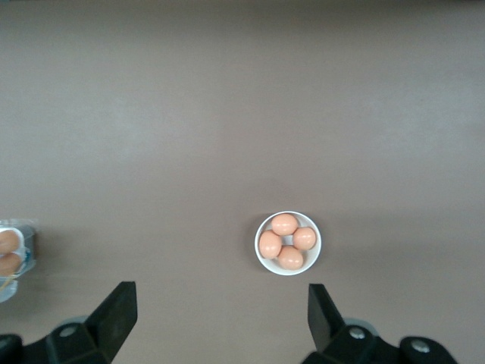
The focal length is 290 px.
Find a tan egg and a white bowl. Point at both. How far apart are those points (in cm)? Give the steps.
Tan egg: pixel (304, 236), depth ≈ 52.5 cm
White bowl: pixel (311, 255), depth ≈ 54.0 cm
Difference across the image ≈ 4.1 cm
Depth difference = 54.0 − 52.5 = 1.5 cm
Distance = √(difference across the image² + depth difference²) = √(4.1² + 1.5²) = 4.4 cm
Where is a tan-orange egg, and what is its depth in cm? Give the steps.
Location: (9, 239)
Edge pixels: (9, 230), (9, 252)
Apparent size = 252 − 230 = 22 px
Physical size ≈ 4.1 cm
Depth = focal length × physical size ÷ apparent size = 290 × 4.1 ÷ 22 = 54.0 cm
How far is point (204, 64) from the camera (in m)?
0.550
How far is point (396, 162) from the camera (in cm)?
55.6
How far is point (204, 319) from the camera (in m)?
0.595
